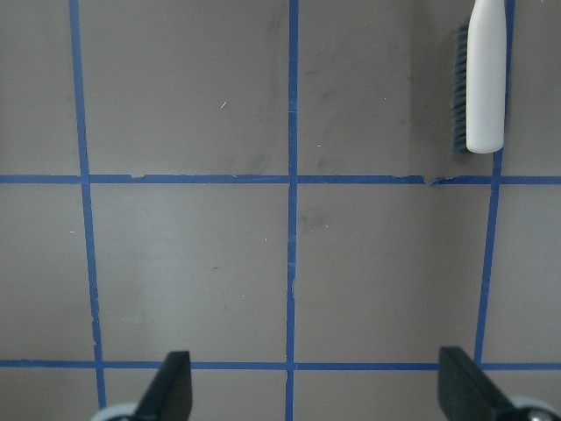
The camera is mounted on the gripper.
Before approaching the brush handle seen at x=486, y=78, the arm must first move 0.184 m right and 0.162 m up.
The approach-axis offset between the TCP and the brush handle seen at x=486, y=78 is 0.254 m.
